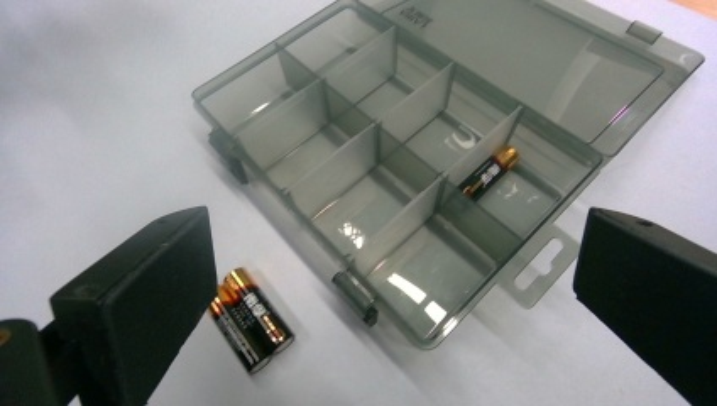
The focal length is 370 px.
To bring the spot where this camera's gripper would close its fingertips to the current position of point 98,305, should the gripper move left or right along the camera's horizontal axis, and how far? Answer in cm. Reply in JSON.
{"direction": "left", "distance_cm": 4.7}

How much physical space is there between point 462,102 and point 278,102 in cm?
12.8

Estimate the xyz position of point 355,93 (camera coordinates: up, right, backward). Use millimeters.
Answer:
(75, -1, -255)

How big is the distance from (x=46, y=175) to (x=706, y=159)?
0.432 meters

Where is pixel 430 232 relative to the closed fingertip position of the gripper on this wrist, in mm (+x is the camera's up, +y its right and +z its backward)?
(-11, 33, -101)

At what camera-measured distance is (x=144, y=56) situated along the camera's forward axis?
30.5 cm

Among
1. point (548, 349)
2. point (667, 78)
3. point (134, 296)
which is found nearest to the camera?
point (134, 296)

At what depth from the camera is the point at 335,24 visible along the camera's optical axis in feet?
0.851

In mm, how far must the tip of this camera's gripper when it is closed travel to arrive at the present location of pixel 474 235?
102

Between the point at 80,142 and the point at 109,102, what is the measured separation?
3.9cm

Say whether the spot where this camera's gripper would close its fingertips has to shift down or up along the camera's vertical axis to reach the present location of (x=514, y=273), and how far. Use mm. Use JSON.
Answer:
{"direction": "down", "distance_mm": 25}

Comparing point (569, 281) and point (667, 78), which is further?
point (667, 78)

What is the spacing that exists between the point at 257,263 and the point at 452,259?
112mm

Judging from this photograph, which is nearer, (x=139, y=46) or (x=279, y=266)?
(x=279, y=266)

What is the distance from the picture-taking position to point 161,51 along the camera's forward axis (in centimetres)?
30.7

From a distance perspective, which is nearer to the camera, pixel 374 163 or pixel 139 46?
pixel 374 163

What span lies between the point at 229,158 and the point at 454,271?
144 millimetres

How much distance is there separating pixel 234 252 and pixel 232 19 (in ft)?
0.712

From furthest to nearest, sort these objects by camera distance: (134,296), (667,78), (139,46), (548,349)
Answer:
(139,46)
(667,78)
(548,349)
(134,296)

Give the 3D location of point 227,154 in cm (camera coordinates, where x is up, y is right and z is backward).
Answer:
(2.8, -7.6, -21.3)

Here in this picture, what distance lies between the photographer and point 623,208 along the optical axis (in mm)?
212

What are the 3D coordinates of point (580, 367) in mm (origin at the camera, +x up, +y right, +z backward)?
(-81, 109, -178)

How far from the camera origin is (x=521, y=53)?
269mm

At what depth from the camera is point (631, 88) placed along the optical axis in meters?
0.247

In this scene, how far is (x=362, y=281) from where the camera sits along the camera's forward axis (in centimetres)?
16.4

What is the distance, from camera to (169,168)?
0.825 feet

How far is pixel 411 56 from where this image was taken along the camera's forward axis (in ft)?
0.817
